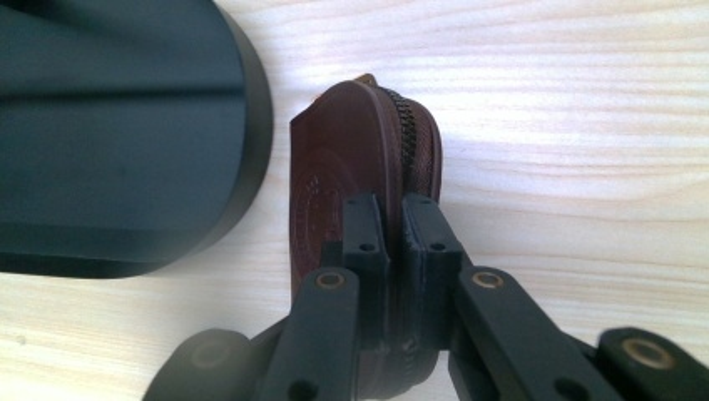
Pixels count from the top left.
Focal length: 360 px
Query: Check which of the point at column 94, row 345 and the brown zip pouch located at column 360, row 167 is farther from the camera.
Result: The more distant is the point at column 94, row 345.
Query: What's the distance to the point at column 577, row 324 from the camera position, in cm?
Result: The point at column 577, row 324 sits about 16.9 cm away.
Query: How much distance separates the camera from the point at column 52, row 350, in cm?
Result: 21.0 cm, roughly.
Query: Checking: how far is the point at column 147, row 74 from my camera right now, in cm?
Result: 18.8 cm or so.
